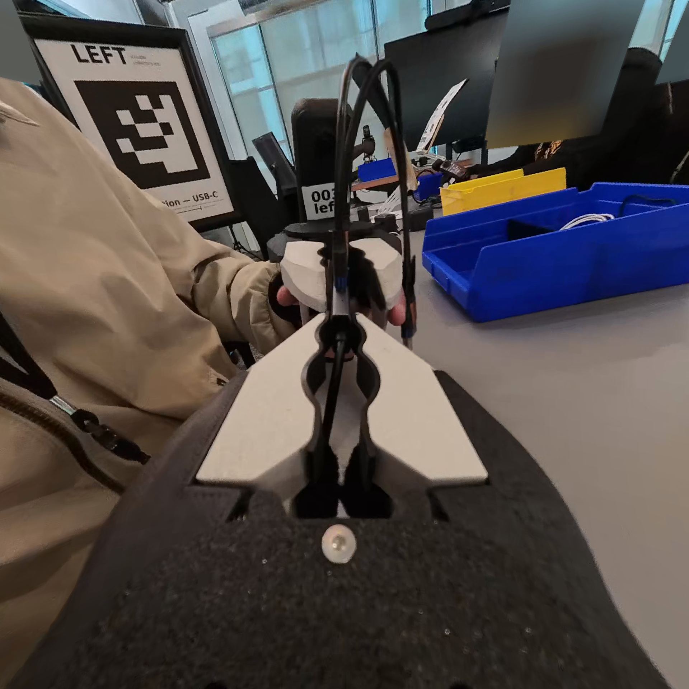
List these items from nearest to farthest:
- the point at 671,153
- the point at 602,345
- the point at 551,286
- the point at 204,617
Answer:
the point at 204,617 → the point at 602,345 → the point at 551,286 → the point at 671,153

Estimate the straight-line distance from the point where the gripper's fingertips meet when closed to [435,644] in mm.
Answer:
127

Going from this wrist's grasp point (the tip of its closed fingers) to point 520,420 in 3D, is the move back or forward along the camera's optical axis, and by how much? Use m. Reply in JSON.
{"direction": "forward", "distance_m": 0.087}

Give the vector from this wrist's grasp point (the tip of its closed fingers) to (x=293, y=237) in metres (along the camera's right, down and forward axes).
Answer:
(-0.038, -0.066, 0.068)

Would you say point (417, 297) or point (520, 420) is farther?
point (417, 297)

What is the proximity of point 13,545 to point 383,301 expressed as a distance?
249mm

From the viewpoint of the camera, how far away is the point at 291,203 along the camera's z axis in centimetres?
202.9

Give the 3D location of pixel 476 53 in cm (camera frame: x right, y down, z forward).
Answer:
(132.9, -293.0, 291.2)

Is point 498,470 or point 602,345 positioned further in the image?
point 602,345

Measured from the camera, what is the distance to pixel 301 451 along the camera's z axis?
7.0 centimetres

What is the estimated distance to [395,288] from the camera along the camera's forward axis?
0.152 meters

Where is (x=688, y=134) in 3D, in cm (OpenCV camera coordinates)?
(110.7, -67.6, 93.2)

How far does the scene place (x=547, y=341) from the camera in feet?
1.048

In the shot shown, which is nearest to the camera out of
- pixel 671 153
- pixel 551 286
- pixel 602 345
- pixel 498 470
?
pixel 498 470

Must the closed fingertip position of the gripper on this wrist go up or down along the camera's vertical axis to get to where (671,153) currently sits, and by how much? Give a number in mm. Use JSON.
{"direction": "up", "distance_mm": 616}

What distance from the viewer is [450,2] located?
3584 mm

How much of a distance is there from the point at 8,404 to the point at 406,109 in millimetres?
4062

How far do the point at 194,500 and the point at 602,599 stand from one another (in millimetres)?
74

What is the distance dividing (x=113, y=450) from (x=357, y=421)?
0.662ft

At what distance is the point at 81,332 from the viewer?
233mm

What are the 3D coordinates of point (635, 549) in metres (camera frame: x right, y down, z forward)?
(0.157, 0.110, 0.156)

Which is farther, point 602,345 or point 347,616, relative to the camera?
point 602,345

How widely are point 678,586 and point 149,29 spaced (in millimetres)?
862

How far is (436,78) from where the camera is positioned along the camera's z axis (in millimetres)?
3020

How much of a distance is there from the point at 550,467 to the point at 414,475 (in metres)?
0.197

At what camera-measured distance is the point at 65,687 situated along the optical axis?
1.43 inches

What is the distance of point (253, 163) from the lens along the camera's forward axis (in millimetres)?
1418
